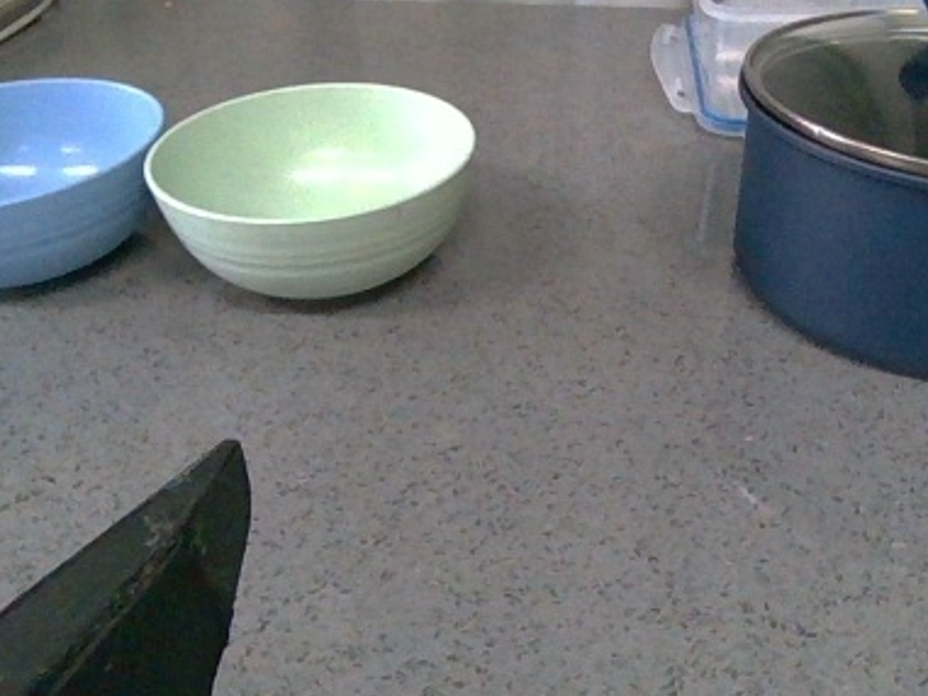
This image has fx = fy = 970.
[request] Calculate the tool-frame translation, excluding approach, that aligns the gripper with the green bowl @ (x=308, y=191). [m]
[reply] The gripper should go 0.123m left and 0.136m down.
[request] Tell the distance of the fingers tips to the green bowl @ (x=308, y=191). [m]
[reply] 0.382m from the fingertips.
